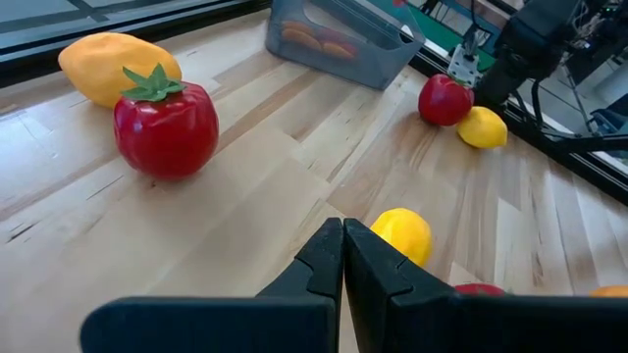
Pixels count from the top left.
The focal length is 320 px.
Measured across, the red fruit near x=445, y=98 comes to 6.4 cm.
The distance between the lens and the yellow fruit near x=92, y=60 is 21.3 cm.
Straight-line distance, the yellow fruit near x=92, y=60 to the red fruit near x=445, y=98: 36.8 cm.
Weighing the red fruit near x=445, y=98 against the grey bin near x=360, y=25 for camera distance, the nearer is the red fruit.
